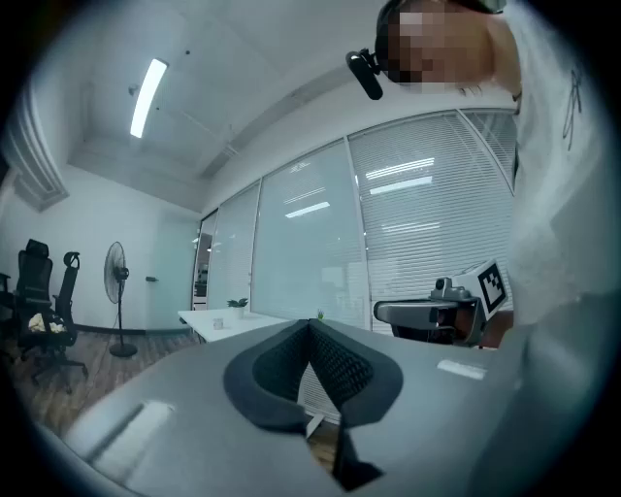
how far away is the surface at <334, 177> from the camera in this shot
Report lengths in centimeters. 111.8 centimeters
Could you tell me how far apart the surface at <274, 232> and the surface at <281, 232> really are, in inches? 4.0 inches
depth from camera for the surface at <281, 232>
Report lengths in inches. 50.7 inches
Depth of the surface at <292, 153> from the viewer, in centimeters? 144.5 centimeters
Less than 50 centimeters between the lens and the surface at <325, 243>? no
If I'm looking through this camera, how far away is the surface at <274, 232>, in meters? 1.342 meters
